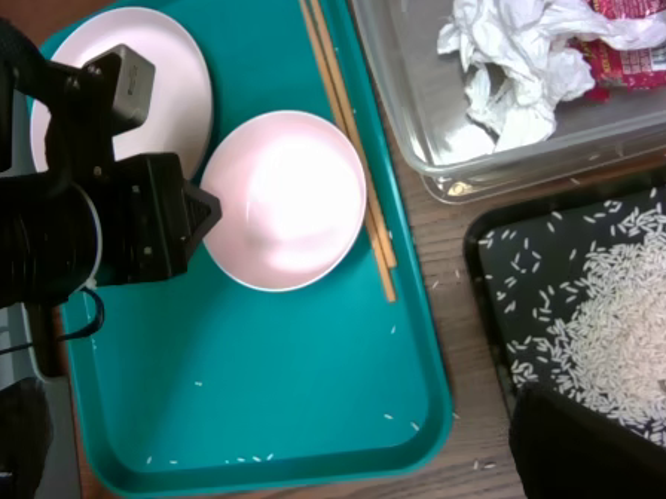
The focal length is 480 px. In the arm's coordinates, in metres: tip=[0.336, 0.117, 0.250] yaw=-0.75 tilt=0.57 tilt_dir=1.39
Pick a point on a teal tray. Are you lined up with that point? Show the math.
Teal tray: pixel (309, 360)
Going straight down, the gripper lands at: (399, 296)
Offset right in the image ≈ -0.065 m
Offset up in the image ≈ -0.049 m
Image right, in the arm's axes = (cos(yaw), sin(yaw)) = (cos(-0.75), sin(-0.75)) = (0.732, -0.682)
Image up, in the arm's axes = (-sin(yaw), cos(yaw)) = (0.682, 0.732)
Move = offset right * image right + offset up * image up = -0.065 * (0.732, -0.682) + (-0.049) * (0.682, 0.732) = (-0.081, 0.008) m
New position = tip + move = (0.336, 0.117) + (-0.081, 0.008) = (0.255, 0.125) m
Length of the move = sqrt((-0.081)^2 + 0.008^2) = 0.081 m
Lined up (within 0.02 m)? 0.081 >= 0.02, so no
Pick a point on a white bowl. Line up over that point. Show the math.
White bowl: pixel (284, 177)
Going straight down, the gripper lands at: (399, 296)
Offset right in the image ≈ -0.084 m
Offset up in the image ≈ 0.086 m
Image right, in the arm's axes = (cos(yaw), sin(yaw)) = (cos(-0.75), sin(-0.75)) = (0.732, -0.682)
Image up, in the arm's axes = (-sin(yaw), cos(yaw)) = (0.682, 0.732)
Move = offset right * image right + offset up * image up = -0.084 * (0.732, -0.682) + 0.086 * (0.682, 0.732) = (-0.003, 0.120) m
New position = tip + move = (0.336, 0.117) + (-0.003, 0.120) = (0.333, 0.237) m
Length of the move = sqrt((-0.003)^2 + 0.120^2) = 0.120 m
Lined up already (within 0.02 m)? 0.120 >= 0.02, so no
